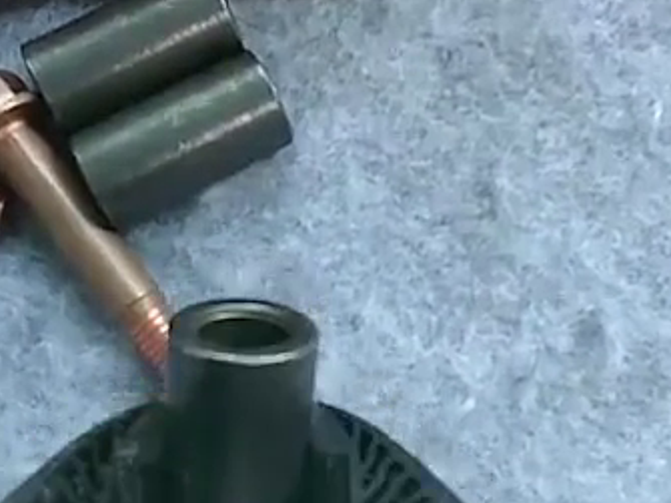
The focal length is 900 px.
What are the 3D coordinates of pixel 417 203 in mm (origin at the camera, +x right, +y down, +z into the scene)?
(15, -9, 160)

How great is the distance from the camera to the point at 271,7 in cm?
16.6

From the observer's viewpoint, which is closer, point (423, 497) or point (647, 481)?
point (423, 497)

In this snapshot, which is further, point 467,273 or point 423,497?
point 467,273

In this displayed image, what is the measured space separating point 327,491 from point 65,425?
6.0 cm

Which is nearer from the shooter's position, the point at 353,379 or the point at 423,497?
the point at 423,497

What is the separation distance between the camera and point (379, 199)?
6.30 inches

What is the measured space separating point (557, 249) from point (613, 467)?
0.038 m

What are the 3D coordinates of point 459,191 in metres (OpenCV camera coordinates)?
(0.022, -0.011, 0.160)

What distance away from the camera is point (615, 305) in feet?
0.517

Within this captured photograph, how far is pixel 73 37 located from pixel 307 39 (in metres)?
0.041

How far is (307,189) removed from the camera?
160 millimetres

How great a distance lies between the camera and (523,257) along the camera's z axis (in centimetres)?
15.9

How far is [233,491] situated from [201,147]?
0.060 m

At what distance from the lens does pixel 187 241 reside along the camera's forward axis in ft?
0.521

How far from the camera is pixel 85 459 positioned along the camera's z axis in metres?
0.110

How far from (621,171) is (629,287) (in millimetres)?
21

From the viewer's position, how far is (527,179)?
0.161 metres

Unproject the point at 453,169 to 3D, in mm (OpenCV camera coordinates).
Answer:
(21, -15, 161)

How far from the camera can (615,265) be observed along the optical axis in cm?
15.9

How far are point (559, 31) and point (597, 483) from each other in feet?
0.265
